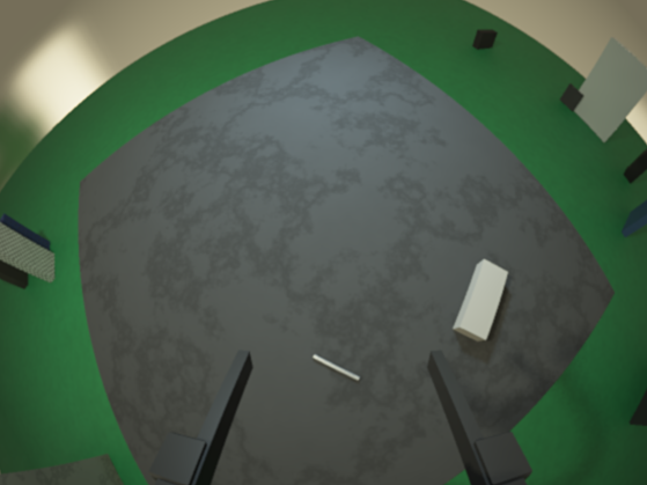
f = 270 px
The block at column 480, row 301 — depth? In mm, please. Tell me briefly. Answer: Looks like 270 mm.
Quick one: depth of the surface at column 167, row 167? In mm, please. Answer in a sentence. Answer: Its depth is about 425 mm.
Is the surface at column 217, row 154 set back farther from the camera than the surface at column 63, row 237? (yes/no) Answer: No
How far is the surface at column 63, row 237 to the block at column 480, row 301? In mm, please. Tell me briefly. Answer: Around 2655 mm, point to point.
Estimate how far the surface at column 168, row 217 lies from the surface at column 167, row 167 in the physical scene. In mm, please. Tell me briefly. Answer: About 111 mm.
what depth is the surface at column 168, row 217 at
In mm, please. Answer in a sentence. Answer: The surface at column 168, row 217 sits about 380 mm away.
